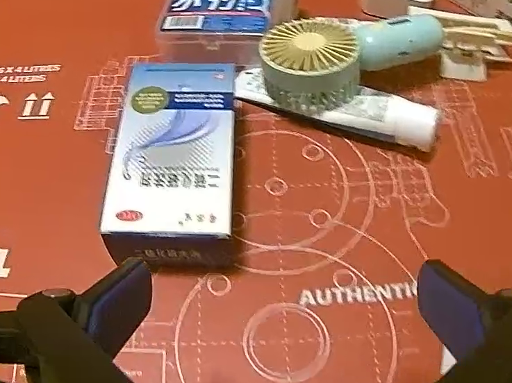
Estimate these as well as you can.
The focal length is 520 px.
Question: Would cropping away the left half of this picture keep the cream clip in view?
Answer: Yes

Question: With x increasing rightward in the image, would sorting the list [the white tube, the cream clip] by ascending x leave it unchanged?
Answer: Yes

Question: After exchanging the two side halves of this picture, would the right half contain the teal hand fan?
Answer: No

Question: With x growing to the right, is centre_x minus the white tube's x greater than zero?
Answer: No

